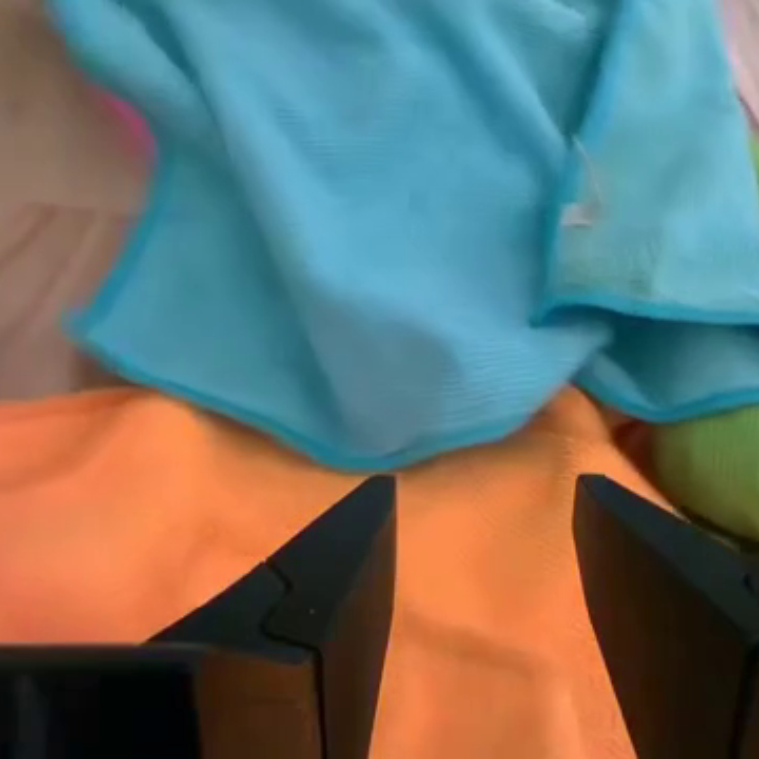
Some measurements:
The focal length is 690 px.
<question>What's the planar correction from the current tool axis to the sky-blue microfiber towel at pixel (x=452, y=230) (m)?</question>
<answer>0.004 metres left and 0.024 metres up to line up with the sky-blue microfiber towel at pixel (x=452, y=230).</answer>
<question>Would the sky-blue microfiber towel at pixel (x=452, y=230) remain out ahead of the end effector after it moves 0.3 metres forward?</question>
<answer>No.</answer>
